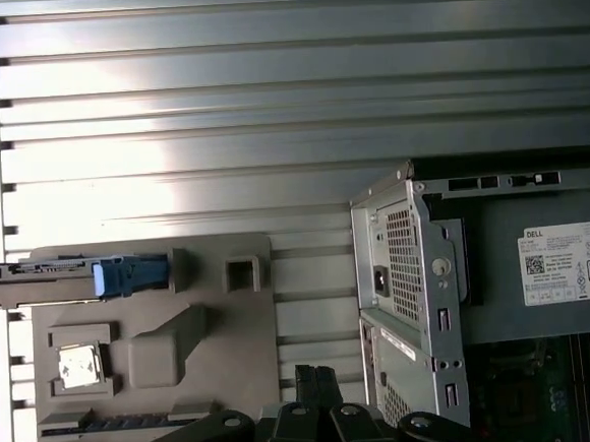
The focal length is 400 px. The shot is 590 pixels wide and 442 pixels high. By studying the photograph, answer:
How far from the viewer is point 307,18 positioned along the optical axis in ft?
1.286

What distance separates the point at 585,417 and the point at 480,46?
358 millimetres

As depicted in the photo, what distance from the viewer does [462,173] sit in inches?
8.42

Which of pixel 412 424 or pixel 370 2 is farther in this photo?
pixel 370 2

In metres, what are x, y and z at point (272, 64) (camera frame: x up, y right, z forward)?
(0.150, -0.022, 0.387)

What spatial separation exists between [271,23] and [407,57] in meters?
0.136

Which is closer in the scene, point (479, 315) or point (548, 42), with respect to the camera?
point (479, 315)

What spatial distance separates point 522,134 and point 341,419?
38.0 centimetres

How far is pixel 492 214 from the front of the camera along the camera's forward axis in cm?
22.3

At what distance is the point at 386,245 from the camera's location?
320mm

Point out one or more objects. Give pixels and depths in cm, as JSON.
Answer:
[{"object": "pale grey moulded parts fixture", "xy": [216, 338], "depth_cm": 36.1}]

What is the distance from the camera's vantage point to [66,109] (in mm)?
374

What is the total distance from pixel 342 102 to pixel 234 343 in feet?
0.814

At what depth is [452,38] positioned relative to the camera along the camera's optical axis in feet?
1.305

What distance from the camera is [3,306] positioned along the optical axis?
21.0cm

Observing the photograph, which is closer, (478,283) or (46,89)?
(478,283)

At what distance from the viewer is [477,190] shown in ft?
0.703

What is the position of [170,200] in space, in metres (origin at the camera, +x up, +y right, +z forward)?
(0.019, -0.116, 0.373)
